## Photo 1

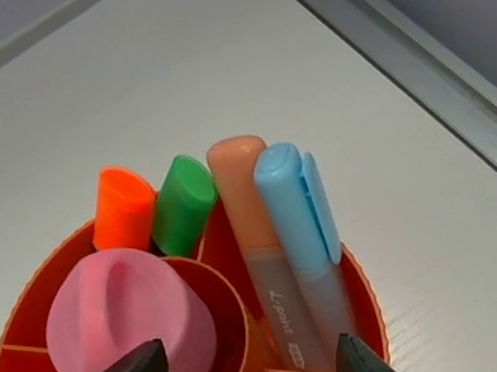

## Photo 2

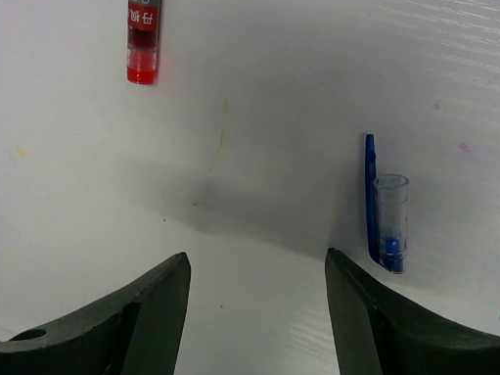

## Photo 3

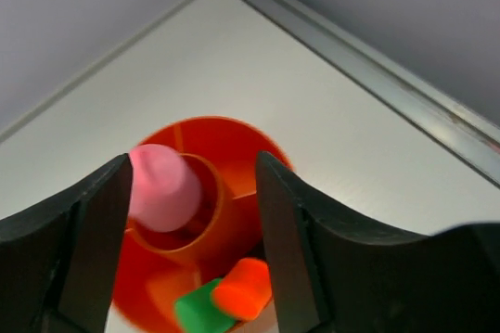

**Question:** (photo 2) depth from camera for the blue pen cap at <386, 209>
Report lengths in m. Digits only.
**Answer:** 0.130

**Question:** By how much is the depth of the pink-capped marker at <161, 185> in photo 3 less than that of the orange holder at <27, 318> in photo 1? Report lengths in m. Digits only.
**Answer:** 0.047

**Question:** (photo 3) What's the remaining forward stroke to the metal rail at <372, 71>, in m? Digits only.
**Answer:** 0.187

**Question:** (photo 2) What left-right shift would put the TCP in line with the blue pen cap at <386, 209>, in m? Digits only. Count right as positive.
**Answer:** +0.044

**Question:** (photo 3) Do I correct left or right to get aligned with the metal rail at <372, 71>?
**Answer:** right

